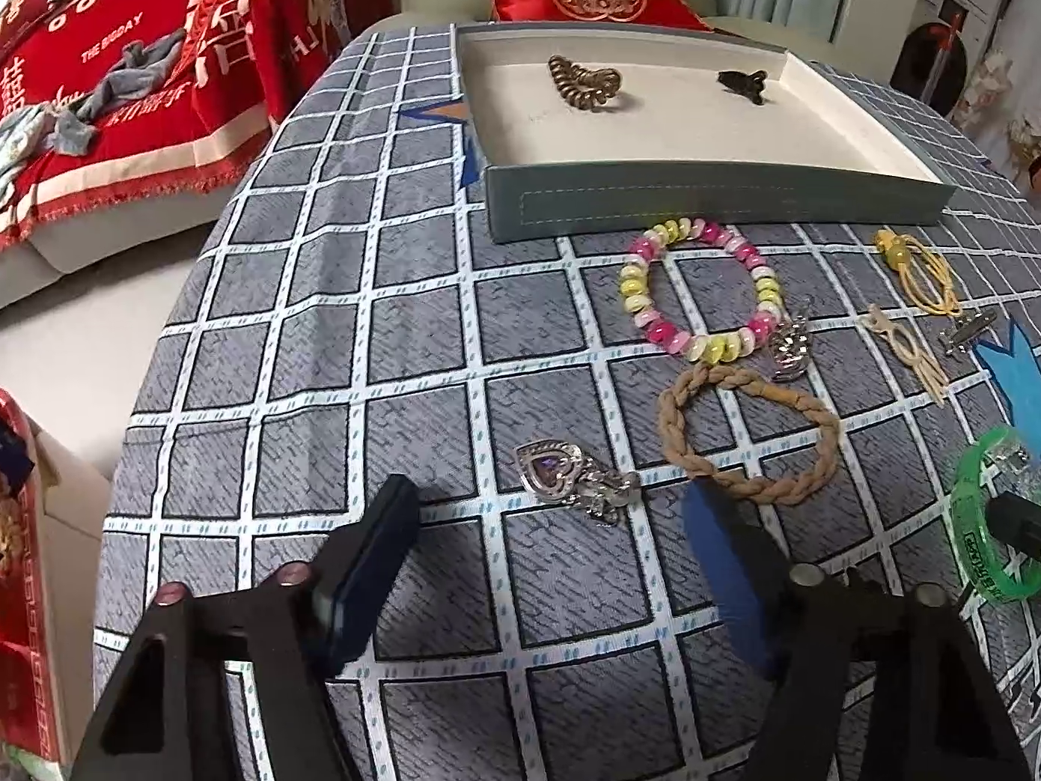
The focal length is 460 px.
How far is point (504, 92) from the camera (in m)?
0.256
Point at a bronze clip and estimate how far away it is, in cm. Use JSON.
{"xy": [586, 83], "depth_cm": 23.6}
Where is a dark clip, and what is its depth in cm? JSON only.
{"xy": [743, 85], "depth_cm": 27.8}
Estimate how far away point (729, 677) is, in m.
0.094
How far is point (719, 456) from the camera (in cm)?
13.1
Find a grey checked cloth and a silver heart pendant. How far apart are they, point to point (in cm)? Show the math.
Grey checked cloth: at (364, 314), depth ≈ 15.9 cm
Silver heart pendant: at (571, 478), depth ≈ 12.4 cm
Gap in the image plane ≈ 8.9 cm
Depth gap = 15.9 - 12.4 = 3.5 cm
Straight-line distance = √(gap in the image plane² + depth gap²) = √(8.9² + 3.5²) = 9.6 cm
